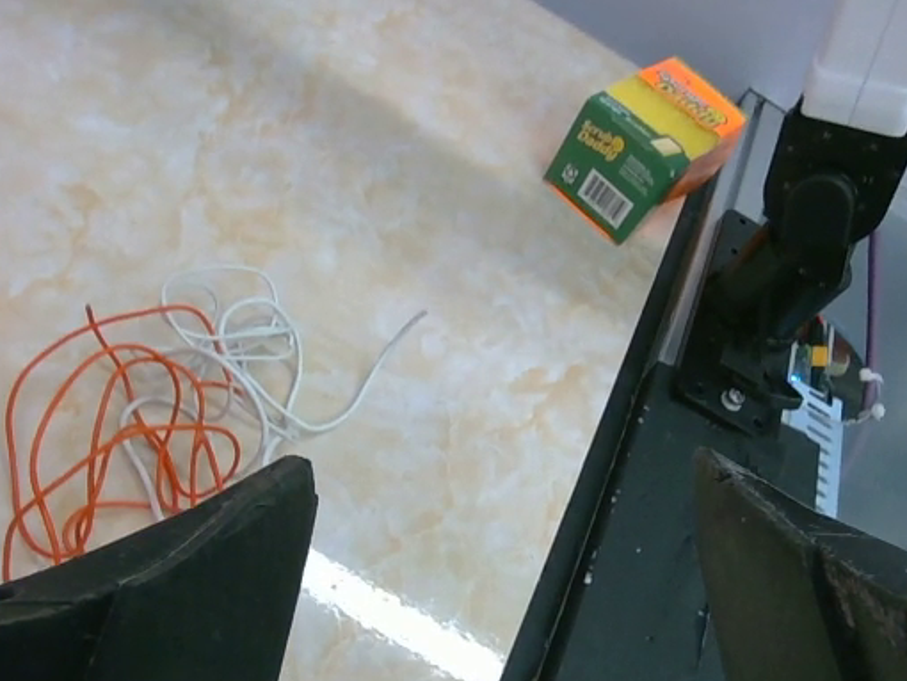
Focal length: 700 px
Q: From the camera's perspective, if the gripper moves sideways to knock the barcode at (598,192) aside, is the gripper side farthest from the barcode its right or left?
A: Left.
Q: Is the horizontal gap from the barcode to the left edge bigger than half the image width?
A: Yes.
